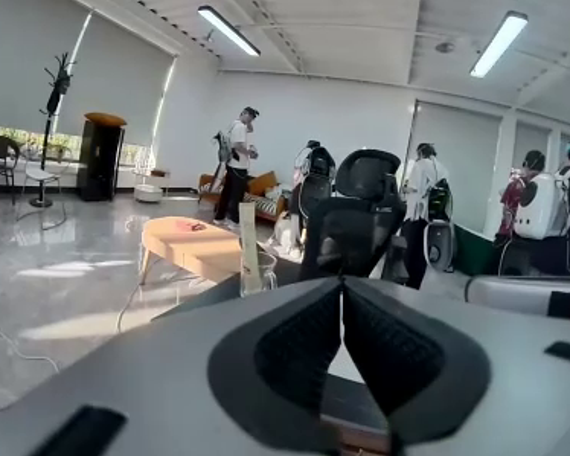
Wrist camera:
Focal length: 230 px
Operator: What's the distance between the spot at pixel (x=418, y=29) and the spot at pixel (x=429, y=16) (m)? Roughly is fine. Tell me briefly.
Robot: Around 0.3 m.
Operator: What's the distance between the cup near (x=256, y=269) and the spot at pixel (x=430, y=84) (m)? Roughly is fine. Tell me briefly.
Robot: Around 3.8 m.
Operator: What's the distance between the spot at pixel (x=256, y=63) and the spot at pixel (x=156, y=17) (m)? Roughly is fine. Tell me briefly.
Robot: Around 2.0 m.
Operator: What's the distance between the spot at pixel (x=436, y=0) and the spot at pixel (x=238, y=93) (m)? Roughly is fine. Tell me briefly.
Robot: Around 3.9 m.
